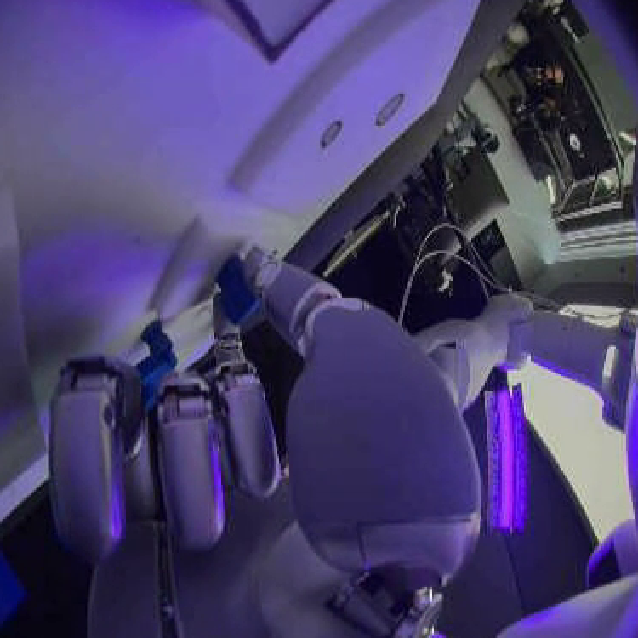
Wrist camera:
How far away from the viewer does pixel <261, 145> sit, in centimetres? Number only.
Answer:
7.6
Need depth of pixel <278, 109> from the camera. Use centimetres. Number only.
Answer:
6.9
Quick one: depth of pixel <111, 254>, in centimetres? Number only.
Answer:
5.3
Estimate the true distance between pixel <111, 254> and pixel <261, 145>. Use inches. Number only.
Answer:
2.4
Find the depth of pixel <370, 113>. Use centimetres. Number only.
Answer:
10.2
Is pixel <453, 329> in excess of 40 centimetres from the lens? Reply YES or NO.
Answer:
NO
